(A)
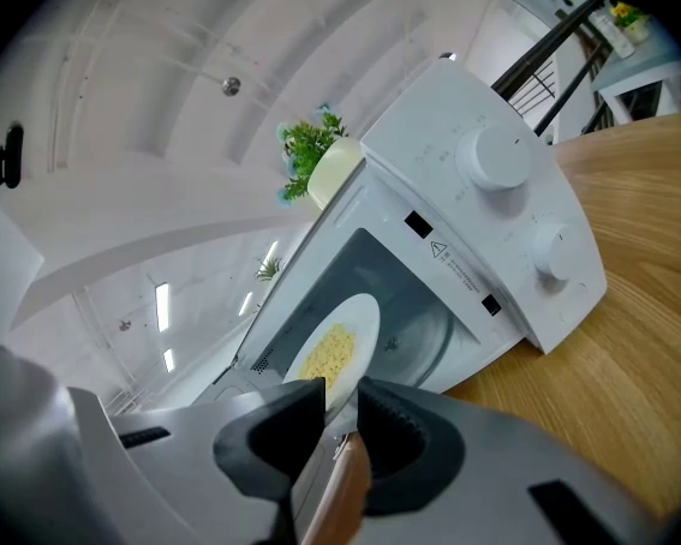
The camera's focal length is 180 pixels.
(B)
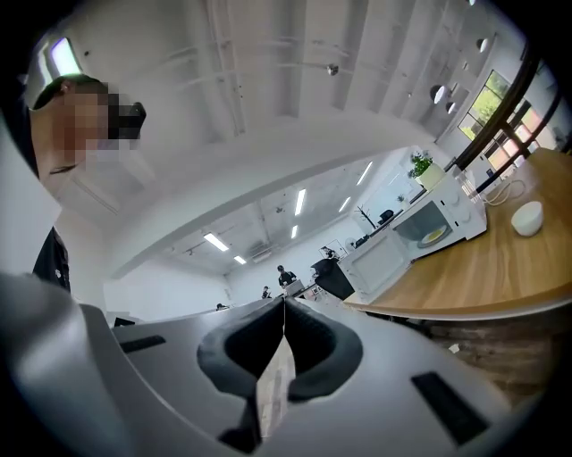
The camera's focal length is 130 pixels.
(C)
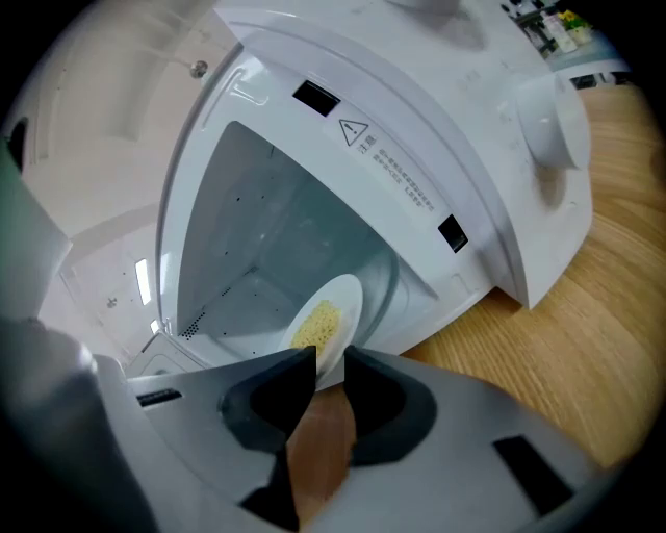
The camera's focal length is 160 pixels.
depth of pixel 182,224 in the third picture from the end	1185 mm
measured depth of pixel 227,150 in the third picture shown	74 mm
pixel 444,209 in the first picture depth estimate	114 mm
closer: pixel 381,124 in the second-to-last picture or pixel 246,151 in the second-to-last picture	pixel 246,151 in the second-to-last picture
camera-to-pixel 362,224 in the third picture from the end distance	142 mm
